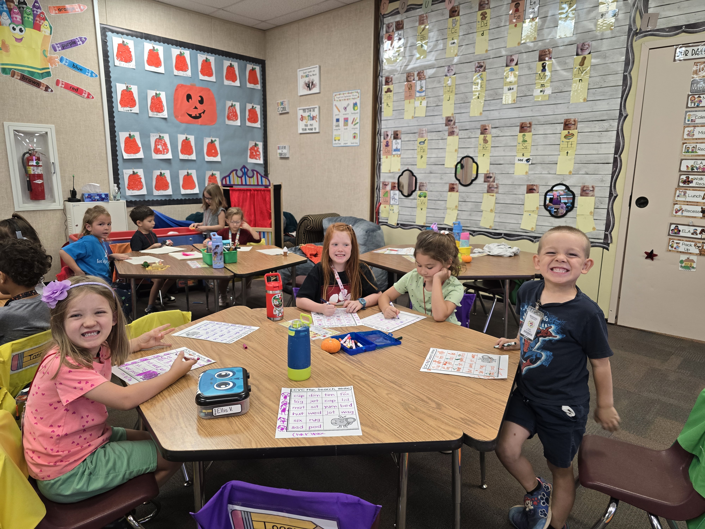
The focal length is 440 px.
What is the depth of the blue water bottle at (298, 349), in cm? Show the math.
Edge pixels: (299, 319), (298, 380)
Physical size ≈ 19.0 cm
Size in pixels = √((299 − 298)² + (380 − 319)²) = 61 px
Depth = focal length × physical size / size in pixels = 440 × 19.0 / 61 = 137.0 cm
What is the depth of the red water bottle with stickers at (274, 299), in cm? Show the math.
Edge pixels: (273, 272), (276, 320)
Physical size ≈ 21.9 cm
Size in pixels = √((276 − 273)² + (320 − 272)²) = 48 px
Depth = focal length × physical size / size in pixels = 440 × 21.9 / 48 = 200.8 cm
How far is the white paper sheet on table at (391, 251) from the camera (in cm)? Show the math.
Edge pixels: (372, 251), (414, 251)
Physical size ≈ 36.4 cm
Size in pixels = 414 − 372 = 42 px
Depth = focal length × physical size / size in pixels = 440 × 36.4 / 42 = 381.3 cm
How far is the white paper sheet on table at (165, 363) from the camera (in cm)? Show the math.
Edge pixels: (115, 375), (202, 354)
Physical size ≈ 29.9 cm
Size in pixels = √((202 − 115)² + (375 − 354)²) = 89 px
Depth = focal length × physical size / size in pixels = 440 × 29.9 / 89 = 147.8 cm
